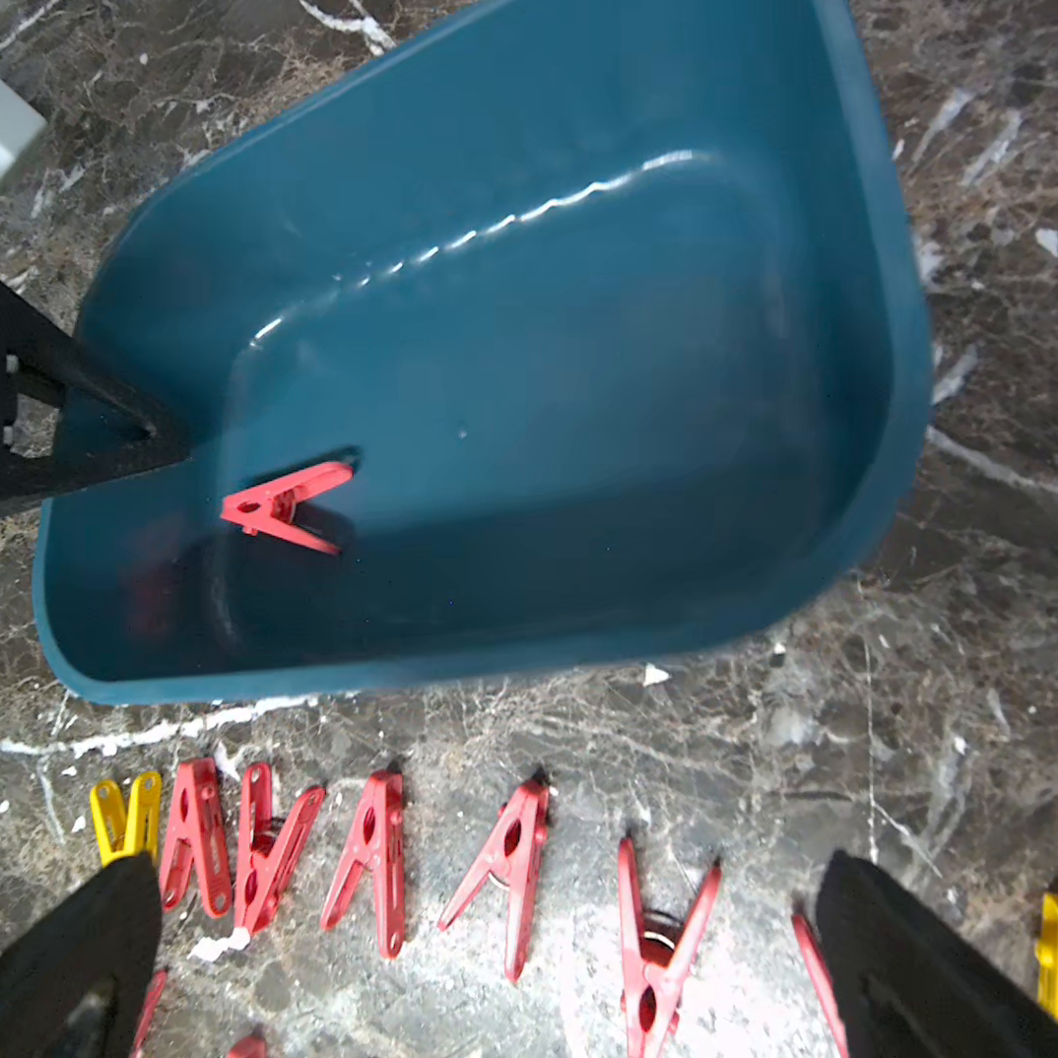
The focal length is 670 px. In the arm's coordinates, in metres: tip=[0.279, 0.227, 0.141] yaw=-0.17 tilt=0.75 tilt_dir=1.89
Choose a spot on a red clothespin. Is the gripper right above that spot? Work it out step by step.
Red clothespin: pixel (510, 854)
Where the gripper would land: (653, 749)
Gap right in the picture ~ -0.045 m
Gap up in the picture ~ -0.033 m
Picture right, in the arm's axes = (cos(yaw), sin(yaw)) = (cos(-0.17), sin(-0.17)) = (0.986, -0.169)
Picture up, in the arm's axes = (-sin(yaw), cos(yaw)) = (0.169, 0.986)
Move = gap right * picture right + gap up * picture up = -0.045 * (0.986, -0.169) + (-0.033) * (0.169, 0.986) = (-0.050, -0.025) m
Goal = tip + move = (0.279, 0.227) + (-0.050, -0.025) = (0.229, 0.202) m
Distance to move = sqrt((-0.050)**2 + (-0.025)**2) = 0.056 m
Lined up (within 0.02 m)? 0.056 >= 0.02, so no
